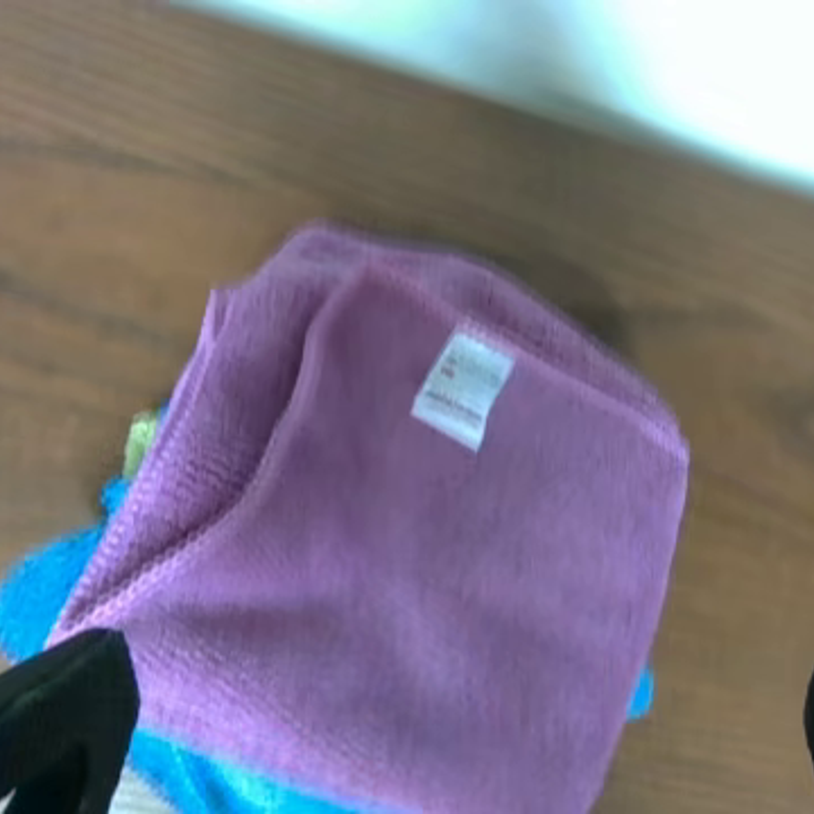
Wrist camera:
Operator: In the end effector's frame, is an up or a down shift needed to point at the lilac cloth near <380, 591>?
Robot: down
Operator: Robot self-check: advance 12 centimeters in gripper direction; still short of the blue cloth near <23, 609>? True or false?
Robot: false
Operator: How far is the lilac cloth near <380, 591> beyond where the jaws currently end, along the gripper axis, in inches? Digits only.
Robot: 3.1
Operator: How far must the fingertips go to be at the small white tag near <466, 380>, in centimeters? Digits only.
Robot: 11.5
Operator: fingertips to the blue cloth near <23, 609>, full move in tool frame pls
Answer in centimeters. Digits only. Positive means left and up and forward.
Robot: (+10.6, -4.9, +6.6)
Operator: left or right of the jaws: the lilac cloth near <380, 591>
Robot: left
